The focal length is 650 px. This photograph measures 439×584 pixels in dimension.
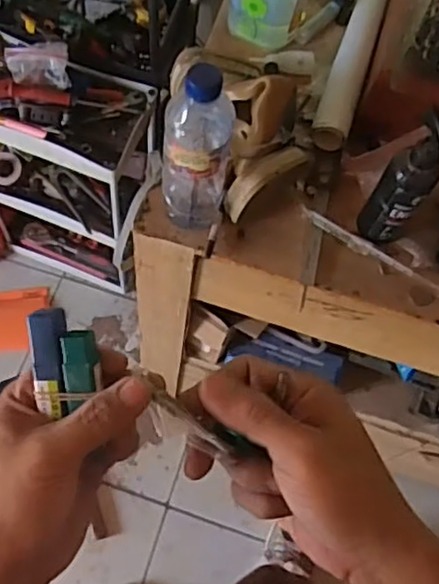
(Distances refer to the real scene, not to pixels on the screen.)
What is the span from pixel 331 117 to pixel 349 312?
0.744 ft

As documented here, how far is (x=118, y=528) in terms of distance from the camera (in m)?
1.317

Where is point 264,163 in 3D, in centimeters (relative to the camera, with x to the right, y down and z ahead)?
(4.8, -13.8, 69.5)

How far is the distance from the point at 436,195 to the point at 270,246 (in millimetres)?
199

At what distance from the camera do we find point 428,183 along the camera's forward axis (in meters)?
0.644

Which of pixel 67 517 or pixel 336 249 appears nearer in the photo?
pixel 67 517

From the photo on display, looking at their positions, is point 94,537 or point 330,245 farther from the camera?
point 94,537

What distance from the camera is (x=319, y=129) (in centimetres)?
76.3

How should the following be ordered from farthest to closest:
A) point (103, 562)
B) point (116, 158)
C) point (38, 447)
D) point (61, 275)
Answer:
1. point (61, 275)
2. point (103, 562)
3. point (116, 158)
4. point (38, 447)

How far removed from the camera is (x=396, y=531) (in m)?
0.332

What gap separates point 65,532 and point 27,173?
39.40 inches

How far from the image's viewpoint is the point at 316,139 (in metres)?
0.771

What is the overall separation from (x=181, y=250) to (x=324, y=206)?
0.173m

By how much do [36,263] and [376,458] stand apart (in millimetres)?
1258

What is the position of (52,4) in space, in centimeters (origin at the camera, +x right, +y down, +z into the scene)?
(-29.1, -50.5, 109.8)

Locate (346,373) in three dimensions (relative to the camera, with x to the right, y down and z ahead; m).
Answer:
(0.223, 0.143, 1.167)

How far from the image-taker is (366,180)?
29.73 inches

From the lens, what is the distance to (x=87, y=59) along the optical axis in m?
1.033

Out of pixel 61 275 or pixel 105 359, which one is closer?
pixel 105 359

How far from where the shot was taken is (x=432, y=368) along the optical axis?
844mm

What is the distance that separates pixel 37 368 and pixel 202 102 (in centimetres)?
29.9

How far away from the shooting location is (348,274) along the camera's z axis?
28.82 inches

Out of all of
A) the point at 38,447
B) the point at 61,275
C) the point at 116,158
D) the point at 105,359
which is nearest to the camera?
the point at 38,447
